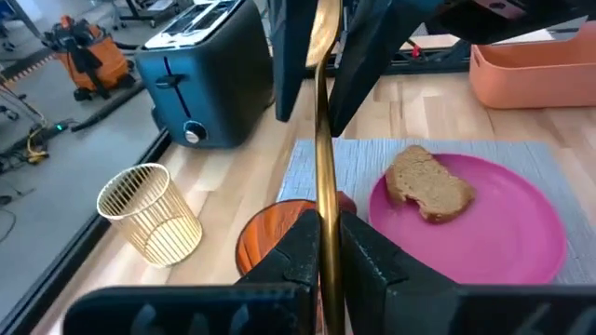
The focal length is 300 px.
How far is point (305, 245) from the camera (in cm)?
7.6
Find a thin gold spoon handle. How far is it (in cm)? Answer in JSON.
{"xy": [331, 289], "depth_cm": 8.5}
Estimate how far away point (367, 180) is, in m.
0.418
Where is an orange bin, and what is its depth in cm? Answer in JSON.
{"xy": [536, 74], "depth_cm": 42.3}
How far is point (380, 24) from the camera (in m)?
0.110
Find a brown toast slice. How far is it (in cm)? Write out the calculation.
Location: (421, 181)
Endpoints: (393, 162), (458, 214)
Size in the image = √((458 − 393)² + (214 − 162)²) = 83 px
Real size ≈ 9.6 cm
Distance = focal length × real size / size in the image = 300 × 9.6 / 83 = 34.7 cm
